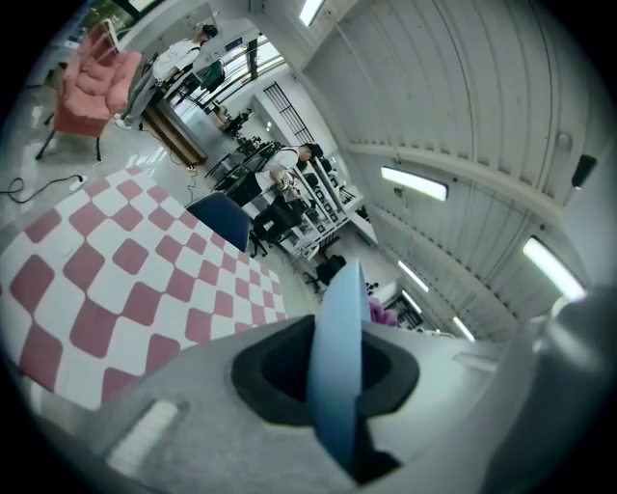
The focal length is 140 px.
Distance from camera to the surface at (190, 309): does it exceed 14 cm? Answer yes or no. yes
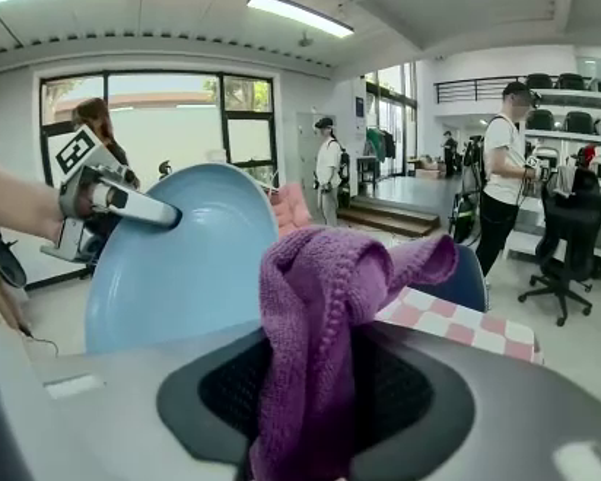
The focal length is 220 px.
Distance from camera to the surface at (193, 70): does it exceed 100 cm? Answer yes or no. yes
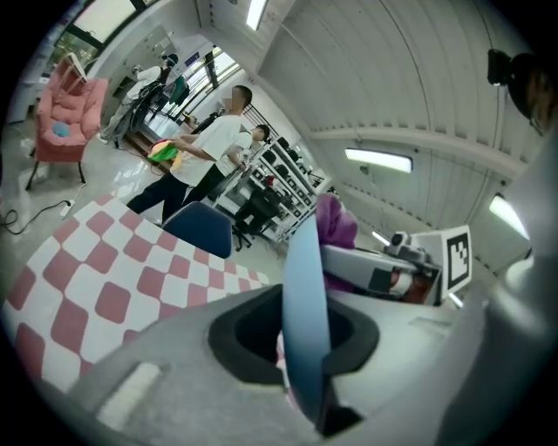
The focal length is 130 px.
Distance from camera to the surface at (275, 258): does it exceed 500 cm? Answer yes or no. no
